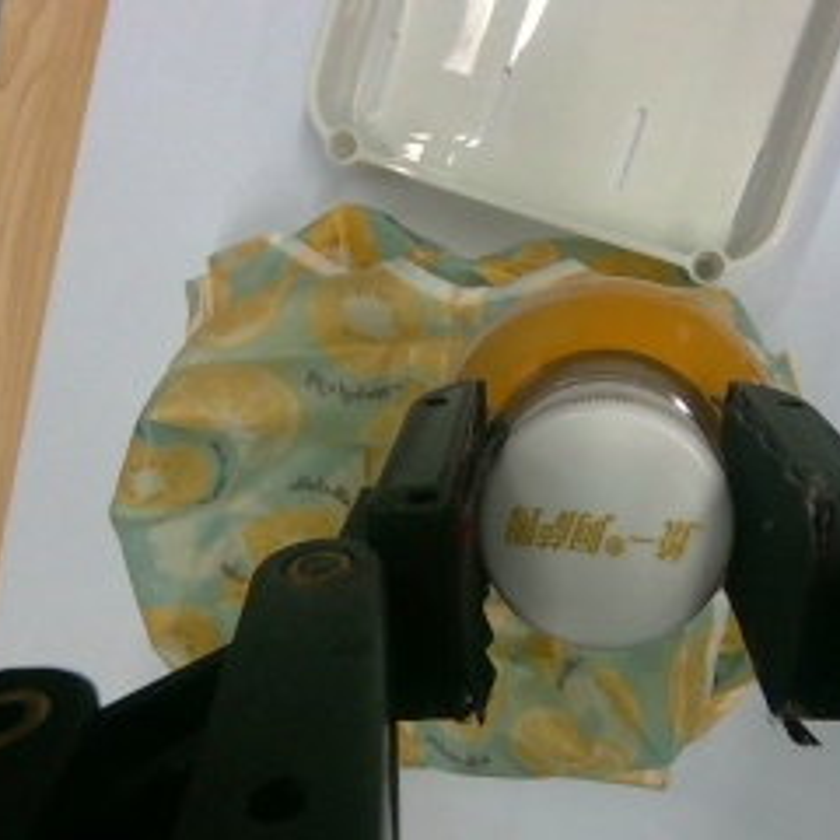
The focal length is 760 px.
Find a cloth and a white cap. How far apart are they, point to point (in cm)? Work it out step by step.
Cloth: pixel (341, 309), depth: about 25.8 cm
White cap: pixel (603, 509), depth: about 9.1 cm
Offset in the image plane: about 8.8 cm
Depth offset = 25.8 - 9.1 = 16.7 cm
Straight-line distance = sqrt(offset in the image plane^2 + depth offset^2) = sqrt(8.8^2 + 16.7^2) = 18.9 cm
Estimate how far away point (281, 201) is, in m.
0.36
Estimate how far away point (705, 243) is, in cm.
33.8
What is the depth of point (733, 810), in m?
0.37
